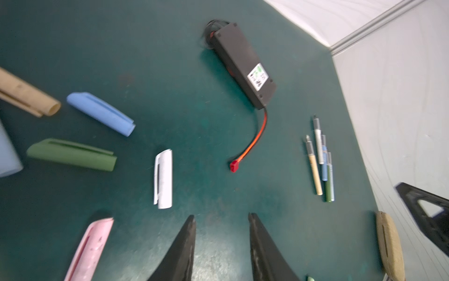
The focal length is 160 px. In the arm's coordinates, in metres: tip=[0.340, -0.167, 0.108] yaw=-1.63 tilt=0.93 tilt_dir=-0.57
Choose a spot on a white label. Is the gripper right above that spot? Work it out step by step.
White label: at (258, 76)
Going straight down, the gripper lands at: (169, 209)
Error right in the picture ≈ 0.130 m
Error up in the picture ≈ 0.198 m
Picture right, in the arm's axes = (cos(yaw), sin(yaw)) = (cos(-1.63), sin(-1.63)) = (-0.059, -0.998)
Picture up, in the arm's axes = (-sin(yaw), cos(yaw)) = (0.998, -0.059)
Move = error right × picture right + error up × picture up = 0.130 × (-0.059, -0.998) + 0.198 × (0.998, -0.059) = (0.190, -0.141) m
Goal = tip + move = (0.340, -0.167) + (0.190, -0.141) = (0.530, -0.308) m
Distance to move = √(0.190² + (-0.141)²) = 0.237 m
Lined up (within 0.02 m)? 0.237 ≥ 0.02, so no
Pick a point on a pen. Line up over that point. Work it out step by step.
Pen: at (309, 145)
Going straight down, the gripper lands at: (169, 209)
Error right in the picture ≈ 0.303 m
Error up in the picture ≈ 0.107 m
Picture right, in the arm's axes = (cos(yaw), sin(yaw)) = (cos(-1.63), sin(-1.63)) = (-0.059, -0.998)
Picture up, in the arm's axes = (-sin(yaw), cos(yaw)) = (0.998, -0.059)
Move = error right × picture right + error up × picture up = 0.303 × (-0.059, -0.998) + 0.107 × (0.998, -0.059) = (0.089, -0.309) m
Goal = tip + move = (0.340, -0.167) + (0.089, -0.309) = (0.429, -0.476) m
Distance to move = √(0.089² + (-0.309)²) = 0.322 m
Lined up before the move (within 0.02 m)? 0.322 ≥ 0.02, so no
